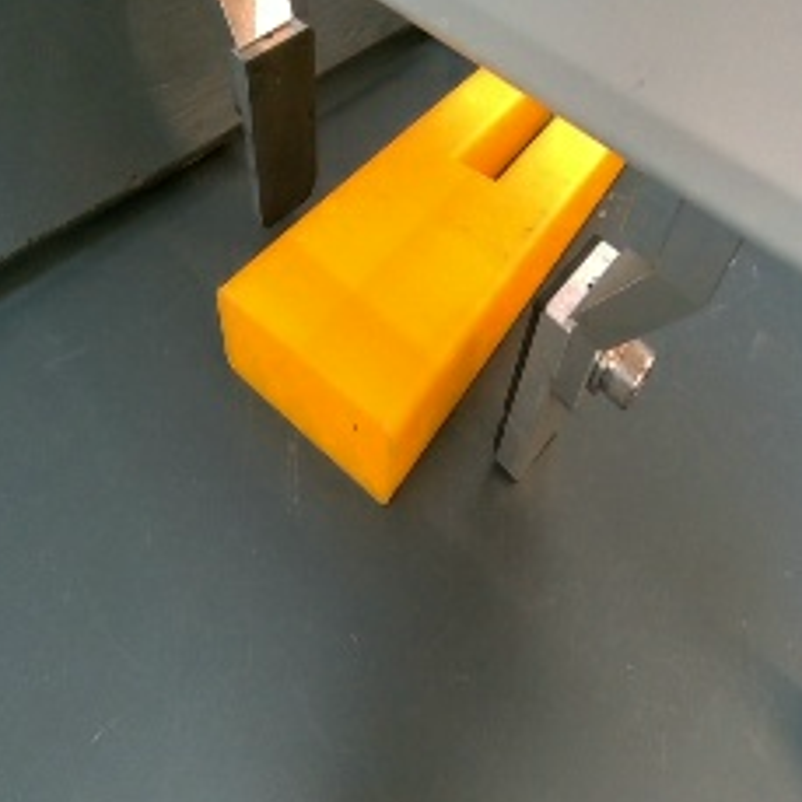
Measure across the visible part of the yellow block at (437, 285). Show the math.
Physical span ~ 5.5 cm
Edge pixels: (320, 203), (503, 332)
Span in pixels = sqrt((503 - 320)**2 + (332 - 203)**2) = 224 px
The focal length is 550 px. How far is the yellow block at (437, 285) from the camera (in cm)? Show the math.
Depth = focal length * physical span / span in pixels = 550 * 5.5 / 224 = 13.5 cm
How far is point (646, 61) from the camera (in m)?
0.061
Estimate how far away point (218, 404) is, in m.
0.138
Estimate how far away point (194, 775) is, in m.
0.096
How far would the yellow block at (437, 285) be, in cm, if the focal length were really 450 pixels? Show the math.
Depth = focal length * physical span / span in pixels = 450 * 5.5 / 224 = 11.0 cm
